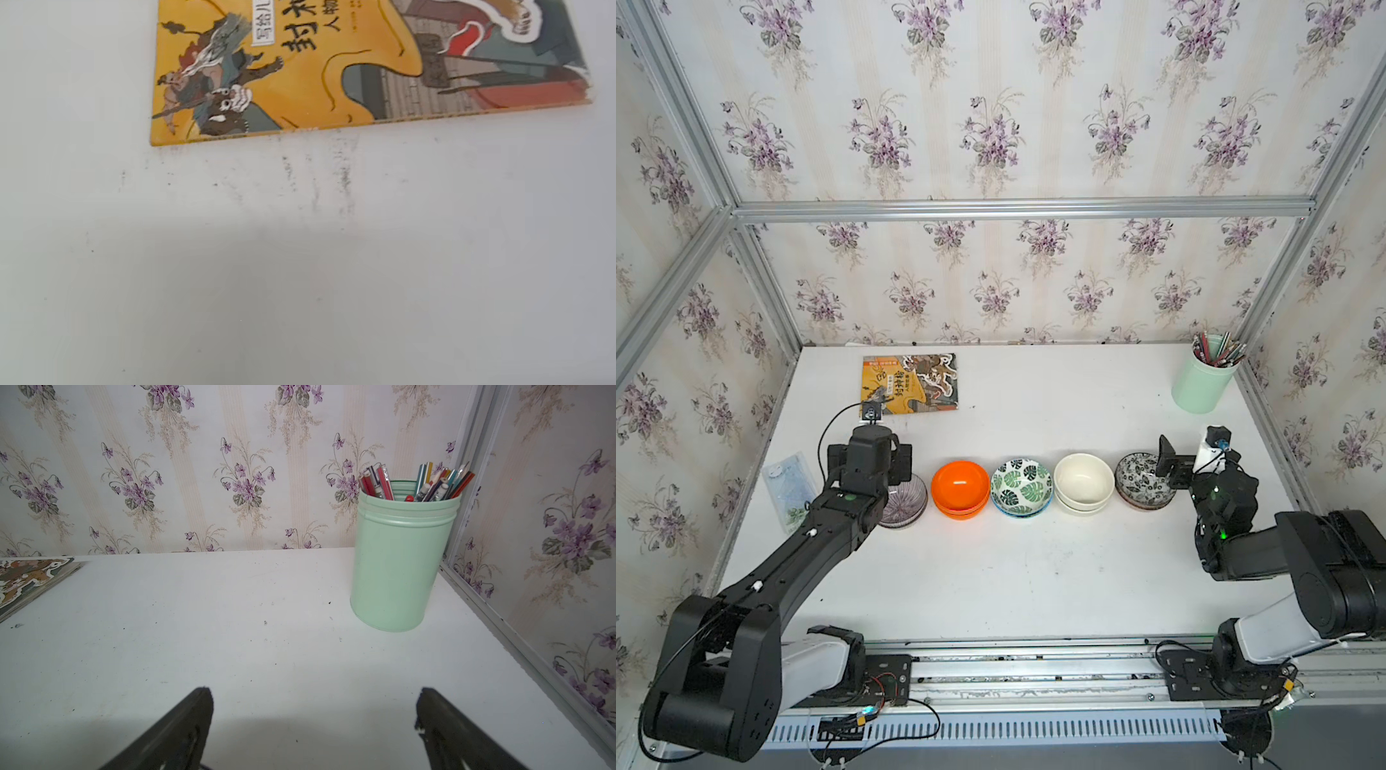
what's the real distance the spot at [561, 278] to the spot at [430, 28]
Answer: 5.6 inches
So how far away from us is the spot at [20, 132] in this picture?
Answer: 11.6 inches
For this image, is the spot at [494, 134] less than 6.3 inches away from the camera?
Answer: No
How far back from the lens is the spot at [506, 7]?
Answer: 12.2 inches
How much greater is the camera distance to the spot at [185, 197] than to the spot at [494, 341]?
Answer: 1.6 inches
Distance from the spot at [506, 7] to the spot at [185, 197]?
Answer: 8.0 inches
